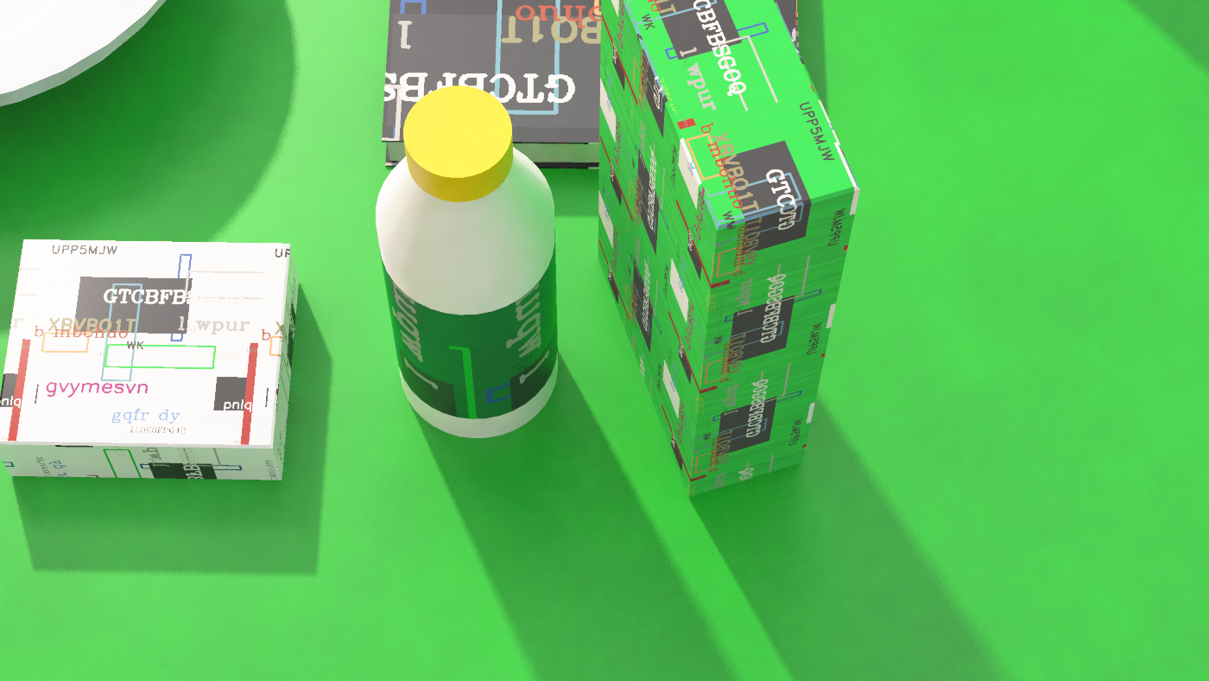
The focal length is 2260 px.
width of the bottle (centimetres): 5
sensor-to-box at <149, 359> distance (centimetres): 72
